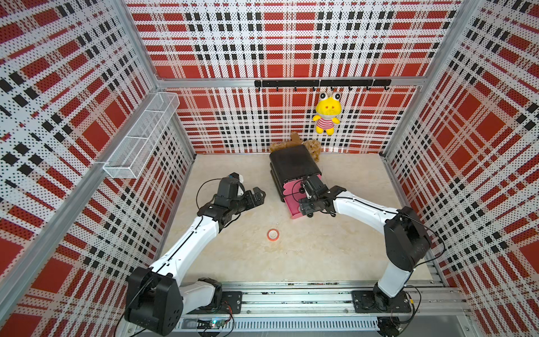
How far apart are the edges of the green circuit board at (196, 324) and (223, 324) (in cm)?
11.9
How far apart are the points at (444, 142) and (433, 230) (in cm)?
38.5
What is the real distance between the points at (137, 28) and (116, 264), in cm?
85.8
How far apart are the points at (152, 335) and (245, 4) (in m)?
1.181
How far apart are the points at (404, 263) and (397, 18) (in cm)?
83.6
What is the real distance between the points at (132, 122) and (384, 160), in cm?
126.9
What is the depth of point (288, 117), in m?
1.108
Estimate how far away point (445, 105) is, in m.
0.840
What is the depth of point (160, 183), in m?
0.969
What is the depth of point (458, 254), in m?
0.782
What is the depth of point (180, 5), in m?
0.719
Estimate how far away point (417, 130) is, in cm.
100.9
